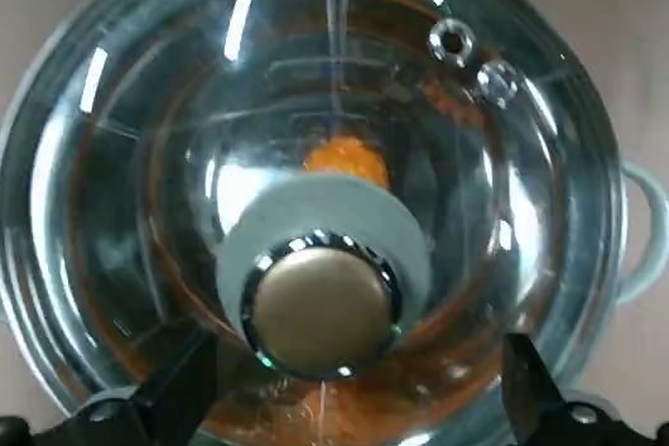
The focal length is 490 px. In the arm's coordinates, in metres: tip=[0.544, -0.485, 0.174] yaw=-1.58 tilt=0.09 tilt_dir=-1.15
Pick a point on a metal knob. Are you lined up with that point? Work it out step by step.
Metal knob: pixel (319, 307)
Where the gripper would land: (362, 341)
Offset right in the image ≈ -0.011 m
Offset up in the image ≈ 0.022 m
Image right, in the arm's axes = (cos(yaw), sin(yaw)) = (cos(-1.58), sin(-1.58)) = (-0.009, -1.000)
Image up, in the arm's axes = (-sin(yaw), cos(yaw)) = (1.000, -0.009)
Move = offset right · image right + offset up · image up = -0.011 · (-0.009, -1.000) + 0.022 · (1.000, -0.009) = (0.022, 0.011) m
Target = tip + move = (0.544, -0.485) + (0.022, 0.011) = (0.566, -0.474) m
Length of the move = √(0.022² + 0.011²) = 0.025 m
Lined up (within 0.02 m)? 0.025 ≥ 0.02, so no
